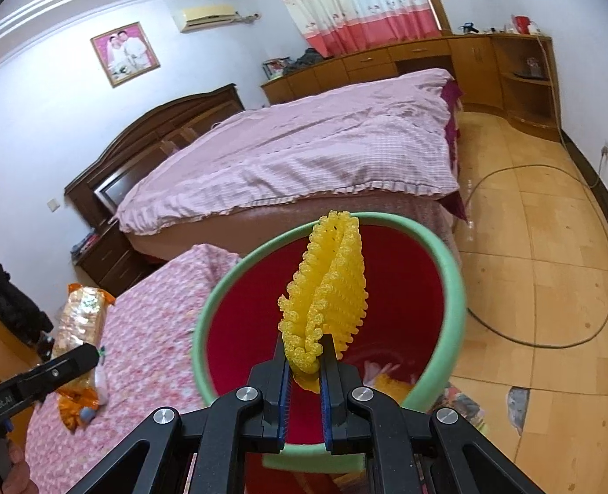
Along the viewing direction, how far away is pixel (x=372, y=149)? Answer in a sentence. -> It's roughly 588mm from the lens.
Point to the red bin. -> (x=402, y=295)
